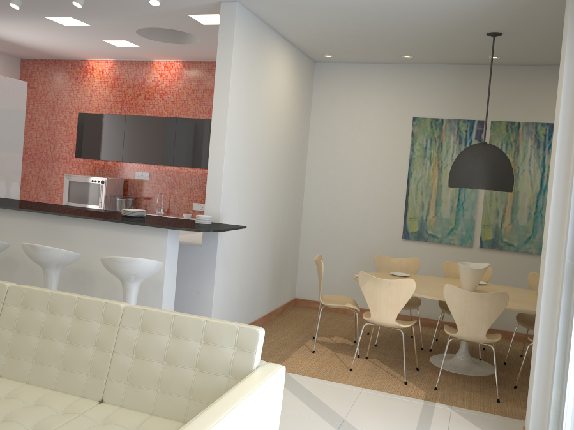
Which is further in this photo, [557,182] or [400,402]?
[400,402]

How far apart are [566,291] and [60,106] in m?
7.62

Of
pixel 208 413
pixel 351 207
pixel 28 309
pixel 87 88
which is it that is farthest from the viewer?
pixel 87 88

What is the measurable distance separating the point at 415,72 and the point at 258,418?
17.6ft

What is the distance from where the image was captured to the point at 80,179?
26.2 ft

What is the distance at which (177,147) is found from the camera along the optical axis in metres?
7.58

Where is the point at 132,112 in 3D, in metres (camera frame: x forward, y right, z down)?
(8.20, -2.26, -1.50)

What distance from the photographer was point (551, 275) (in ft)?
11.9

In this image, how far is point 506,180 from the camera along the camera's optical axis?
516 cm

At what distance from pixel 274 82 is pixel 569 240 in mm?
3525

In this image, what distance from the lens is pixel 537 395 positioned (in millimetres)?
3671

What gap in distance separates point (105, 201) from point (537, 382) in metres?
6.03

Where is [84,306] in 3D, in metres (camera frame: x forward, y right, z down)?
(3.08, -1.10, 0.50)

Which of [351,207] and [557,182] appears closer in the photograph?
[557,182]

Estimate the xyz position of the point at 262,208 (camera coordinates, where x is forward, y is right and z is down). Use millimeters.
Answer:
(6037, -259, -73)

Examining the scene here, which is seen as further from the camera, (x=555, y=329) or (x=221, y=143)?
(x=221, y=143)

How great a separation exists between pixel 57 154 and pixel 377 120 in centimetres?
495

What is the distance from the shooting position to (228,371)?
2.77 metres

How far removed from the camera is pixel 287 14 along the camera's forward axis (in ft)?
17.3

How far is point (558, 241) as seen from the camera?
11.8 feet

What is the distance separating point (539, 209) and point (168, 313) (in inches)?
197

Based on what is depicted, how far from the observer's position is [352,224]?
23.6ft

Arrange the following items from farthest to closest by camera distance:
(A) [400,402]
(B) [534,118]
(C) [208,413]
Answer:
(B) [534,118] → (A) [400,402] → (C) [208,413]
